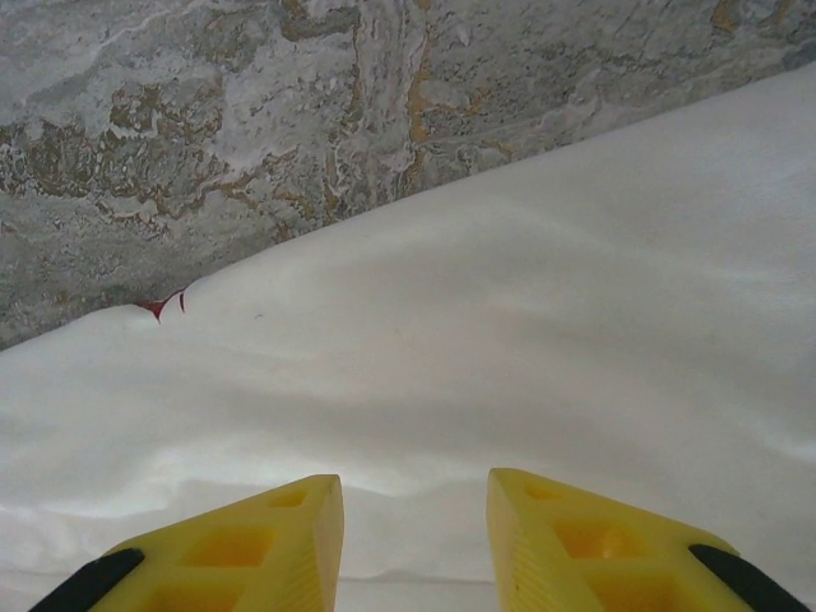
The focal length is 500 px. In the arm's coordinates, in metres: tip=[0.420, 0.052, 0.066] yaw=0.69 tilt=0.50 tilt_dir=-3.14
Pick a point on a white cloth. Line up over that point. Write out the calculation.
White cloth: at (510, 332)
Spot straight below the gripper: (482, 411)
Error right in the picture ≈ 0.008 m
Error up in the picture ≈ 0.022 m
Picture right, in the arm's axes = (cos(yaw), sin(yaw)) = (cos(0.69), sin(0.69)) = (0.771, 0.637)
Picture up, in the arm's axes = (-sin(yaw), cos(yaw)) = (-0.637, 0.771)
Move = error right × picture right + error up × picture up = 0.008 × (0.771, 0.637) + 0.022 × (-0.637, 0.771) = (-0.008, 0.022) m
New position = tip + move = (0.420, 0.052) + (-0.008, 0.022) = (0.412, 0.074) m
Length of the move = √((-0.008)² + 0.022²) = 0.023 m
Lined up already (within 0.02 m)? 0.023 ≥ 0.02, so no
